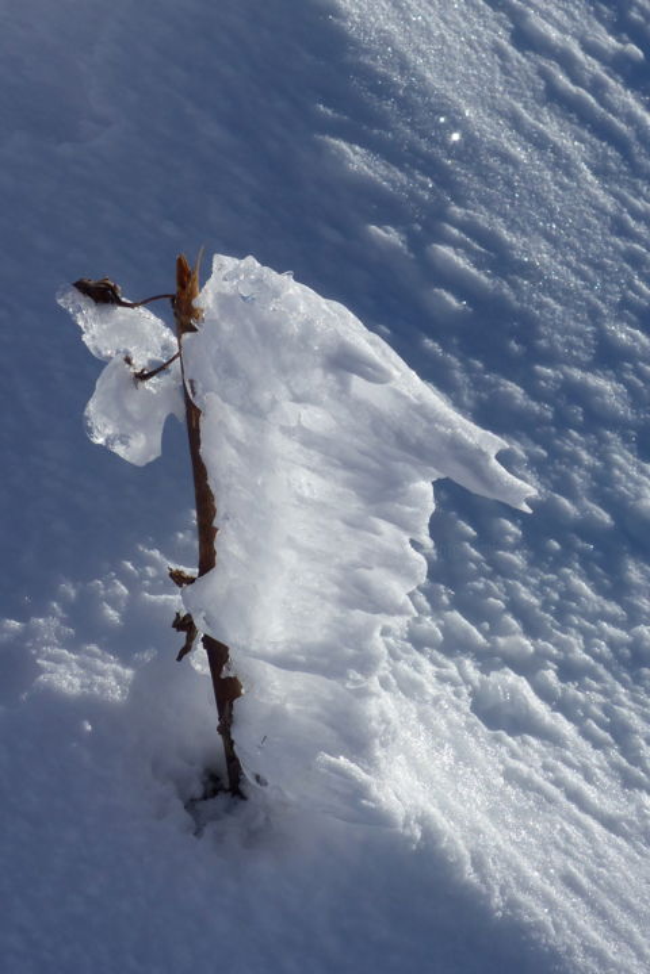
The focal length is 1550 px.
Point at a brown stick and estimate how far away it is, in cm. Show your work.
Position in the image: (206, 526)
Endpoints: (182, 254), (234, 794)
Span in pixels = √((234 - 182)² + (794 - 254)²) = 542 px
Actual span ≈ 20.3 cm
Depth = focal length × actual span / span in pixels = 1550 × 20.3 / 542 = 58.1 cm
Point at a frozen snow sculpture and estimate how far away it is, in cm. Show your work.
Position in the image: (298, 503)
Endpoints: (241, 260), (367, 812)
Span in pixels = √((367 - 241)² + (812 - 260)²) = 566 px
Actual span ≈ 20.7 cm
Depth = focal length × actual span / span in pixels = 1550 × 20.7 / 566 = 56.7 cm
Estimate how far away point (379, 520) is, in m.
0.578
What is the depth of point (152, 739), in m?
0.624
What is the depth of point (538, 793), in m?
0.724
